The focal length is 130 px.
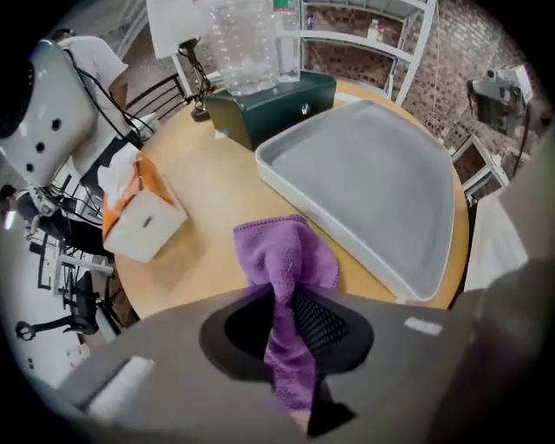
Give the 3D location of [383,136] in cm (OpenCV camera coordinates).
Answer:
(19.7, -16.0, 18.5)

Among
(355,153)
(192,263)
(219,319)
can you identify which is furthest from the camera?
(355,153)

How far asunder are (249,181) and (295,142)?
0.284 feet

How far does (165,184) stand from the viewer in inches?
6.13

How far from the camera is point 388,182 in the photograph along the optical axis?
14.4 centimetres

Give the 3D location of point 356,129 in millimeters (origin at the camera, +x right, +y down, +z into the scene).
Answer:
(141, -167, 192)

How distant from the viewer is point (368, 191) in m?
0.141

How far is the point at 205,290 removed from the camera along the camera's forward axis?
0.375 ft

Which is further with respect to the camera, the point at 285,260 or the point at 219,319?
the point at 285,260

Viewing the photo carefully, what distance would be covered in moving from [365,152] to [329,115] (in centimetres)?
10.1

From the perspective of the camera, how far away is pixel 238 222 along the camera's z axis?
0.475ft

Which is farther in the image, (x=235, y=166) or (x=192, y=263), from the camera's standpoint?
(x=235, y=166)

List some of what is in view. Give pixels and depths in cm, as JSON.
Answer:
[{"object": "dark green box", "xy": [272, 107], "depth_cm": 15.5}, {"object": "cloth", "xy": [282, 256], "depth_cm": 10.0}]

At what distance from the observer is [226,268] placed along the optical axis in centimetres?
12.3

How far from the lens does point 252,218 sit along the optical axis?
0.146 meters

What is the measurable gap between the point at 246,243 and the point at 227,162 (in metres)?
0.149

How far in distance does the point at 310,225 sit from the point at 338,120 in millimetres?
227

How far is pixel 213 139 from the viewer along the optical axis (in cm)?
22.9
